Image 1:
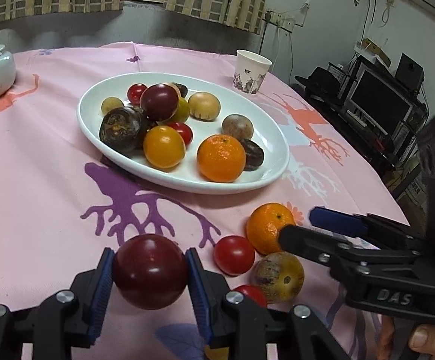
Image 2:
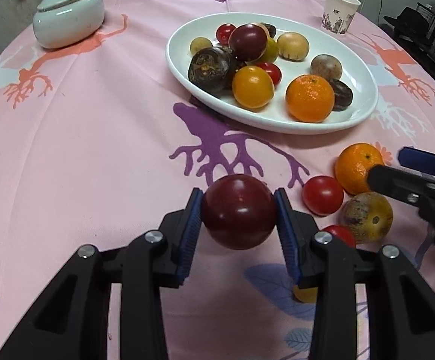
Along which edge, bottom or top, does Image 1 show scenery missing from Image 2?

top

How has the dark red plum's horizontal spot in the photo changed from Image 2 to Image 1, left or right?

left

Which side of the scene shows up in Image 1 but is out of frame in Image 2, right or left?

right

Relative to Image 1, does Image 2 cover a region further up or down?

down

